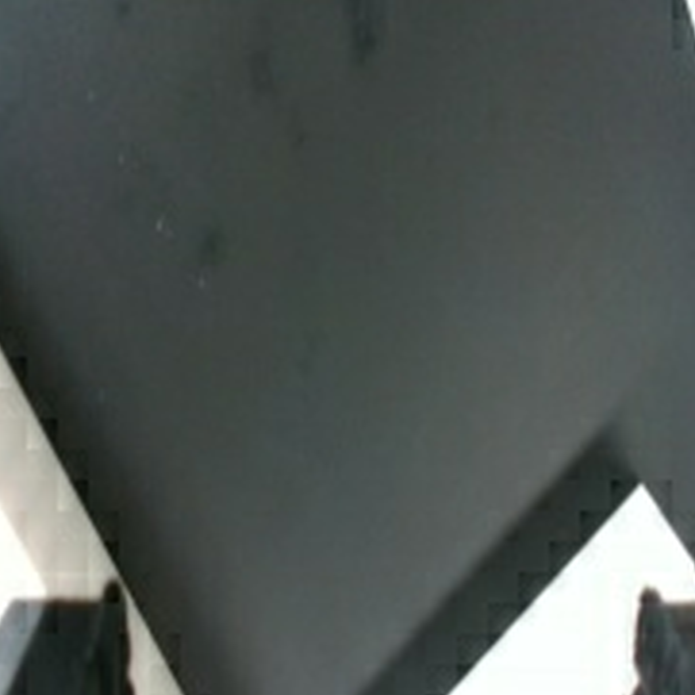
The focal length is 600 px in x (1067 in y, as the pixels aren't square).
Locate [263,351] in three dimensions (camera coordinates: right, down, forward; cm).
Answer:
(-2.7, 0.1, 19.2)

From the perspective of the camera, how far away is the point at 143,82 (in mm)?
175

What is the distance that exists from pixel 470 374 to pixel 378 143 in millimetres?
52

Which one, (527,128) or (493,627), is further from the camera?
(493,627)

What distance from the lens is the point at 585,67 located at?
183 millimetres

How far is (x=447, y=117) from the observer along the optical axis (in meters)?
0.183

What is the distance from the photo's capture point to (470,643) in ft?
0.706

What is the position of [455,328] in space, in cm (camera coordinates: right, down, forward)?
(3.5, -0.3, 19.5)

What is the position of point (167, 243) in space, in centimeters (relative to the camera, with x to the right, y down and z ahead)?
(-5.5, -1.8, 18.4)

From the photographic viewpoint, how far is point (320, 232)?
0.612 feet

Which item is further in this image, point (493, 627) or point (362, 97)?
point (493, 627)

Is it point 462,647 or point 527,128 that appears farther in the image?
point 462,647

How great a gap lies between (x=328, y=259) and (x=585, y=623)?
116 mm

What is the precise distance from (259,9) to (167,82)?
30mm

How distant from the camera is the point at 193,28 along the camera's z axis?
0.569ft

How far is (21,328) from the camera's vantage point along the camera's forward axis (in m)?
0.185

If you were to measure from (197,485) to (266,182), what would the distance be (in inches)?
2.40

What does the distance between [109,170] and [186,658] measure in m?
0.096

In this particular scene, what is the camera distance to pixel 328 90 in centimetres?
17.9

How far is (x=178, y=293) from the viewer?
0.187m
